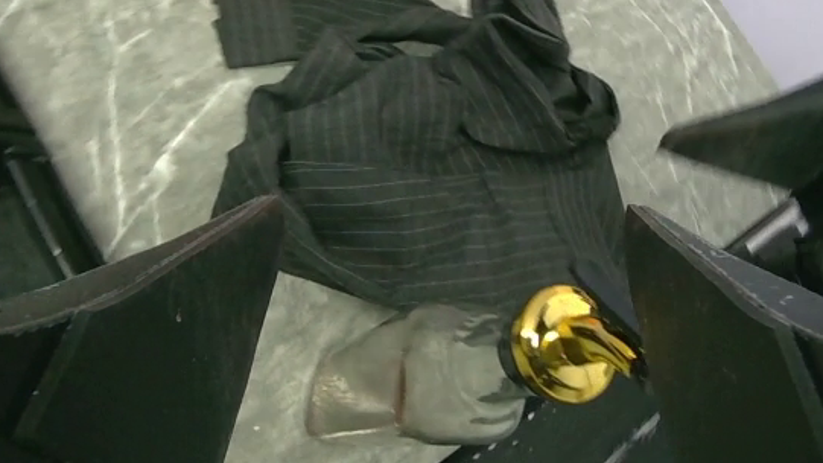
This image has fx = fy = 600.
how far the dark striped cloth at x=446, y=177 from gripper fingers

The dark striped cloth at x=446, y=177 is 31.8 cm away.

